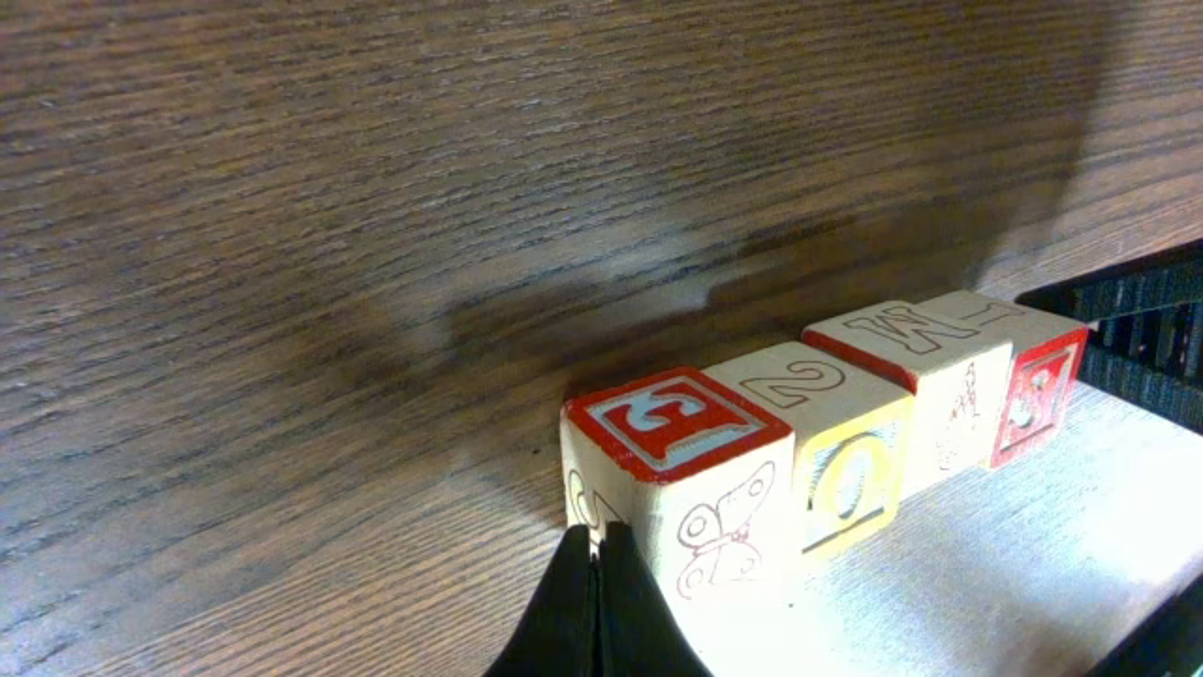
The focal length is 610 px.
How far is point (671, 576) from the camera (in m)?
0.094
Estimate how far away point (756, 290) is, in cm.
12.7
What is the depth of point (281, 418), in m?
0.089
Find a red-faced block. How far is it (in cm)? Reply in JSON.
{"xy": [679, 452], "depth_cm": 9.4}
